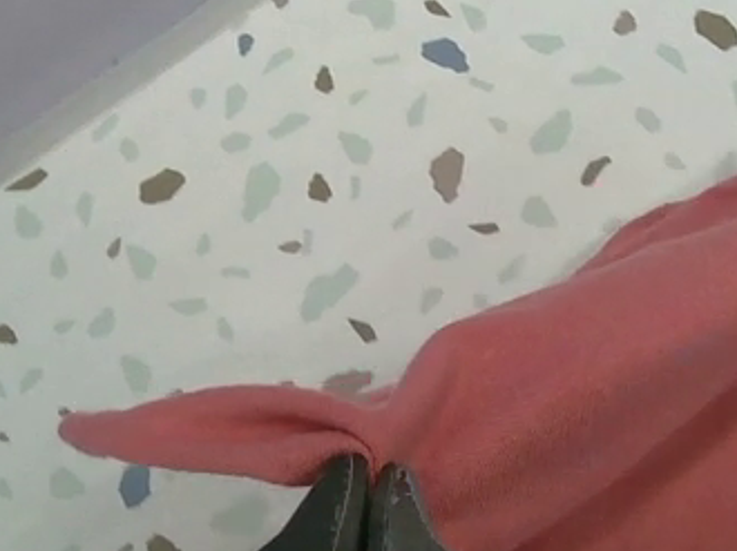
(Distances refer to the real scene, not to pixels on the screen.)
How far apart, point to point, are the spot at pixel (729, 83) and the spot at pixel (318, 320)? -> 174 millimeters
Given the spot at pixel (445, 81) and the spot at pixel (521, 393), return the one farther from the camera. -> The spot at pixel (445, 81)
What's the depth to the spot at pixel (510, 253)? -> 309 millimeters
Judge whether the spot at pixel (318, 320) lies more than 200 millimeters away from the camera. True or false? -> True
